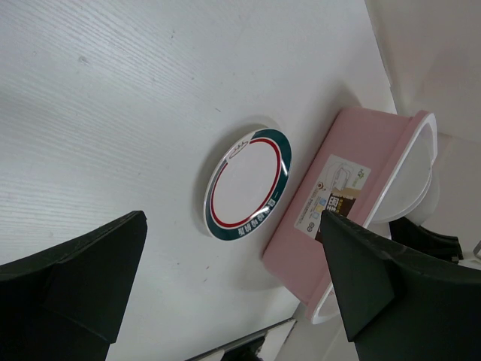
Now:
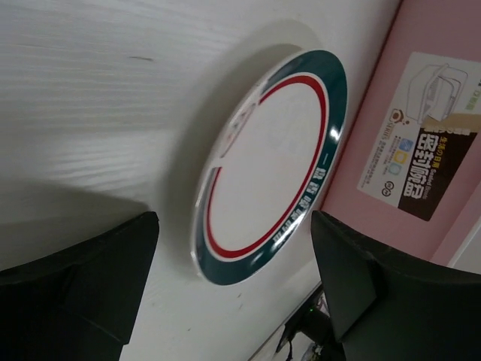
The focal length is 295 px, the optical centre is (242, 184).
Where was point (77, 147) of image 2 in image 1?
[191, 128]
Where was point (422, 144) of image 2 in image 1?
[331, 202]
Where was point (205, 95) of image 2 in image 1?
[230, 131]
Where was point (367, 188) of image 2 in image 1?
[299, 226]
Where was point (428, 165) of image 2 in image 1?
hidden
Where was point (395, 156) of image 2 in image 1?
[317, 208]
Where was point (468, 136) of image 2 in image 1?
[352, 200]
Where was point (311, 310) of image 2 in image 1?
[248, 353]
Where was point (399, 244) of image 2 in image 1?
[313, 262]
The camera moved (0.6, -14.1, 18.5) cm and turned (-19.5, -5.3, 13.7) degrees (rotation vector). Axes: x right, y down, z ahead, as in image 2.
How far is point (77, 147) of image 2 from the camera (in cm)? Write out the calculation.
In image 1: (191, 128)
Lens distortion: small
With the camera's turn undone = (191, 128) rotated by (19.5, 5.3, -13.7) degrees = (188, 28)
Shift in y = 28 - 147 = -119 px
Pixels from centre = 28 - 184 = -156 px
Depth = (focal length * move down - pixels from centre * move ahead) / shift = (295 * (-14.1) - (-156) * 18.5) / (-119) = (-4159.5 - (-2886)) / (-119) = -1273.5 / (-119) = 10.7 cm
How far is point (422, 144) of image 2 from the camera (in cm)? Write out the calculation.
In image 1: (331, 202)
Lens distortion: small
With the camera's turn undone = (331, 202) rotated by (19.5, 5.3, -13.7) degrees = (356, 71)
Shift in y = 71 - 144 = -73 px
Pixels from centre = 71 - 184 = -113 px
Depth = (focal length * move down - pixels from centre * move ahead) / shift = (295 * (-14.1) - (-113) * 18.5) / (-73) = (-4159.5 - (-2090.5)) / (-73) = -2069 / (-73) = 28.3 cm
